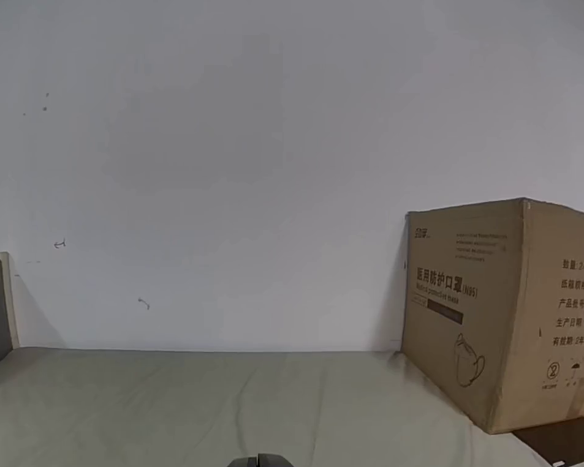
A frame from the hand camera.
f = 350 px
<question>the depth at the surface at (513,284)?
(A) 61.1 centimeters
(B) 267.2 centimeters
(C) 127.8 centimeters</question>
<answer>A</answer>
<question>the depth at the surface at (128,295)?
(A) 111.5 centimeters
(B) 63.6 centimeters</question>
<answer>A</answer>
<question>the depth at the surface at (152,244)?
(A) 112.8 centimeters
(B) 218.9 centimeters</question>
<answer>A</answer>
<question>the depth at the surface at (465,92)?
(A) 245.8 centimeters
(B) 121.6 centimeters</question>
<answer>B</answer>
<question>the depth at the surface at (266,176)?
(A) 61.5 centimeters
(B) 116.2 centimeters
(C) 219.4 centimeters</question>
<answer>B</answer>
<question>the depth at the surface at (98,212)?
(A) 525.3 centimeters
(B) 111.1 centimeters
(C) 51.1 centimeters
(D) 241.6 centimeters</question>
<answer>B</answer>
